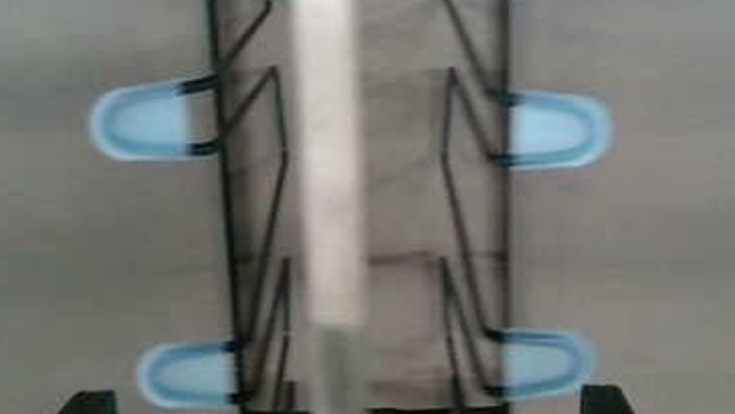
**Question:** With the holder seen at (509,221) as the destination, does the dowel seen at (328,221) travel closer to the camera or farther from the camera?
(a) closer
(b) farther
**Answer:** b

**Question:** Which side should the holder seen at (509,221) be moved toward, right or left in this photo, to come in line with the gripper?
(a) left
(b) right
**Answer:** a

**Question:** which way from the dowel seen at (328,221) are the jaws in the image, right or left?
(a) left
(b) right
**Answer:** b

